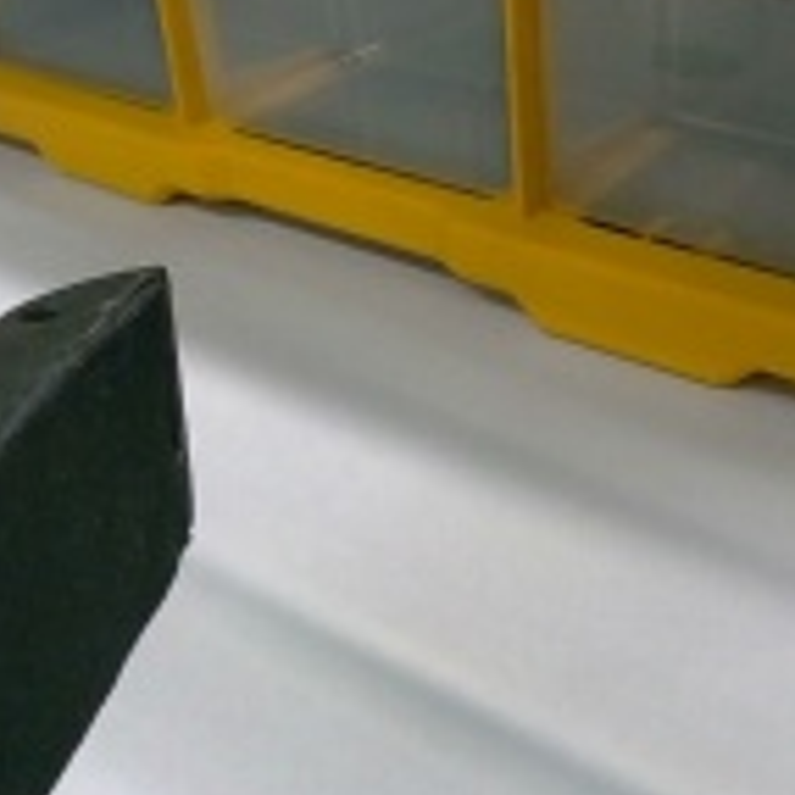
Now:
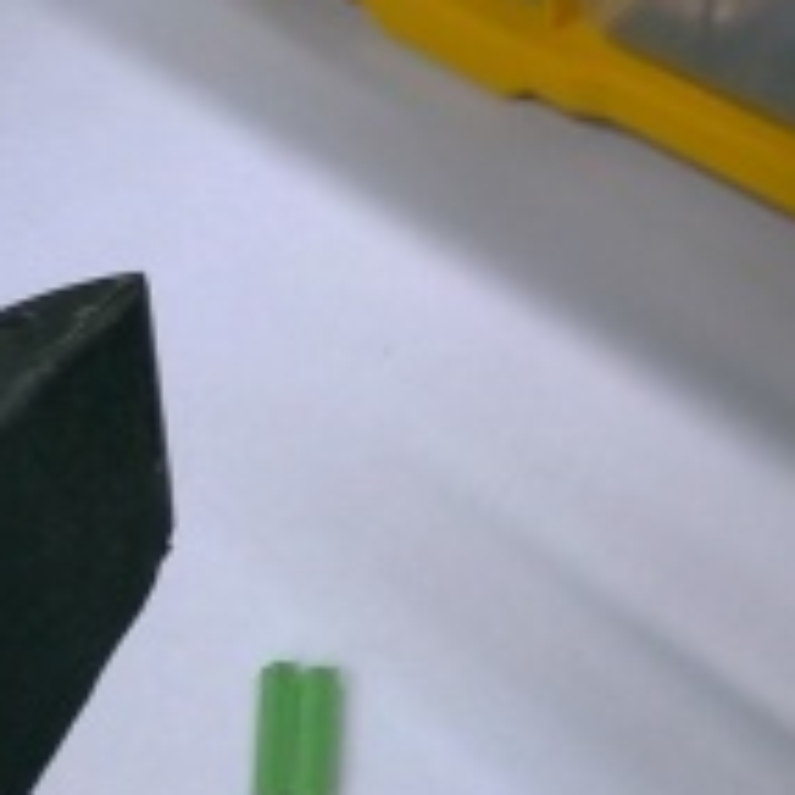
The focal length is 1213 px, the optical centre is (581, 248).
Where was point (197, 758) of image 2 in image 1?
out of view
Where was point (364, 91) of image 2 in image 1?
[28, 213]
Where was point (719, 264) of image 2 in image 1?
[327, 297]
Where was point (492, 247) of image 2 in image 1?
hidden
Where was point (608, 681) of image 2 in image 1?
hidden
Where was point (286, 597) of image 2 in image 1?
out of view
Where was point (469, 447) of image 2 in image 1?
hidden
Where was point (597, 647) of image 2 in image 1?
hidden
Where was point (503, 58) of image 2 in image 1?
[147, 160]
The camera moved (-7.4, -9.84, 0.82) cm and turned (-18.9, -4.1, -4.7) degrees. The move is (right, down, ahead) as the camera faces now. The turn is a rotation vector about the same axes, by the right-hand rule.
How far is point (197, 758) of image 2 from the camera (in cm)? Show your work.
Same point in image 1: out of view, so can't triangulate
Estimated depth ≈ 21.5 cm
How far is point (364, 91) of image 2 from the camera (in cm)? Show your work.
Same point in image 1: (28, 213)
Lens distortion: small
Without the rotation = (28, 213) rotated by (18.9, 4.1, 4.7) degrees = (116, -244)
Shift in y = -244 - 91 = -335 px
Pixels from centre = -244 - 248 = -492 px
Depth = (focal length · move down - pixels from centre · move ahead) / shift = (1213 · (-9.84) - (-492) · 0.82) / (-335) = (-11935.92 - (-403.44)) / (-335) = -11532.48 / (-335) = 34.4 cm
